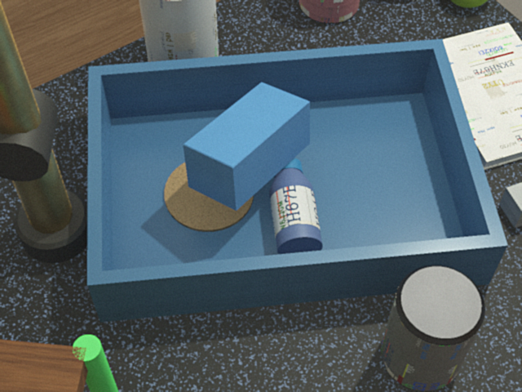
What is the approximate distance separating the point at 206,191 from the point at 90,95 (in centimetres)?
16.3

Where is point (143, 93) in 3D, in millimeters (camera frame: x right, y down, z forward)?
(-127, -111, 916)

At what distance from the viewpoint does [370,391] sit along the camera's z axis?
772 mm

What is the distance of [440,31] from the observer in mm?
1027

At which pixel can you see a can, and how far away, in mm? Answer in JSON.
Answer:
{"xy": [431, 327], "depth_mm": 688}

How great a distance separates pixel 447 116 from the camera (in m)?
0.879

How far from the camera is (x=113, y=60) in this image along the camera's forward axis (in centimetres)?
99.9

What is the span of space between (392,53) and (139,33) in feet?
4.833

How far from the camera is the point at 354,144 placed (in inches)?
36.45

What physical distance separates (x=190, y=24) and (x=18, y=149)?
0.277 metres

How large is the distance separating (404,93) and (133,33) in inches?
56.71

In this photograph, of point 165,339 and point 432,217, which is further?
point 432,217

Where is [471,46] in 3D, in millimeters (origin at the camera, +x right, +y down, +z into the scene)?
(247, -175, 993)

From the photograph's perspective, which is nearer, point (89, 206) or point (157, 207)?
point (89, 206)

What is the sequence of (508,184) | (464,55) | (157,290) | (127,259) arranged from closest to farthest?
(157,290)
(127,259)
(508,184)
(464,55)

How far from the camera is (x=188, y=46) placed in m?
0.924

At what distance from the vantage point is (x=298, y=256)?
2.508 feet

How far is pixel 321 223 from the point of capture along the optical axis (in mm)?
869
